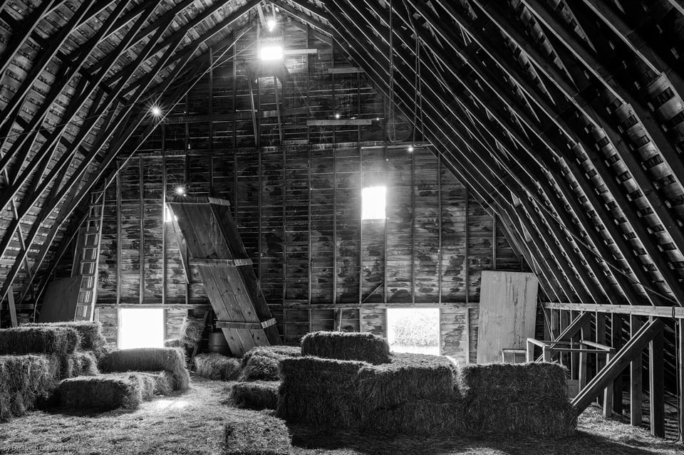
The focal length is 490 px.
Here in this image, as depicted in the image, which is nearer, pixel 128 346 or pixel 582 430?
pixel 582 430

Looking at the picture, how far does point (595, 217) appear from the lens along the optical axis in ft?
21.5

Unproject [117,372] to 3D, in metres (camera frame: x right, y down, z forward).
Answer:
(-4.42, 2.84, 9.58)

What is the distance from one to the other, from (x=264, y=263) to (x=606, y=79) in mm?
9167

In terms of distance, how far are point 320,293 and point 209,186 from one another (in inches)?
151

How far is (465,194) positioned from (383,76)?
11.0 feet

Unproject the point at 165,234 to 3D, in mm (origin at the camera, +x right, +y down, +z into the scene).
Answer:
(-4458, 180, 12320)

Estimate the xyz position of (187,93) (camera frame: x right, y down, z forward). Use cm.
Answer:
(-394, -341, 1241)

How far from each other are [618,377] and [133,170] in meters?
11.4

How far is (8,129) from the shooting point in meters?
8.55

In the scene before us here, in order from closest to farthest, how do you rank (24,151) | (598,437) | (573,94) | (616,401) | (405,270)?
1. (573,94)
2. (598,437)
3. (616,401)
4. (24,151)
5. (405,270)

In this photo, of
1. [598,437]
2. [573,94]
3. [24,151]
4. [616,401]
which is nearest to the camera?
[573,94]

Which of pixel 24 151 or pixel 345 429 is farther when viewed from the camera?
pixel 24 151

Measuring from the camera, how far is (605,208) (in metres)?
5.94

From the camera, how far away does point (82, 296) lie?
467 inches

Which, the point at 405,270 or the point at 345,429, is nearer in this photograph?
the point at 345,429

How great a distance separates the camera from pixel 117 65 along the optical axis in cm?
1059

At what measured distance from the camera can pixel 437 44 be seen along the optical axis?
703 cm

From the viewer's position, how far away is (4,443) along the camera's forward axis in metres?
6.25

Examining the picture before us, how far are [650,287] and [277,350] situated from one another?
6773 millimetres

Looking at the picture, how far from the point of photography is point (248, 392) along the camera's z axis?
26.8 feet

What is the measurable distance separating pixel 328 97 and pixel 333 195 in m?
2.48

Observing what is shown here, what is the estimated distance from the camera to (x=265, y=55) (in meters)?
12.0
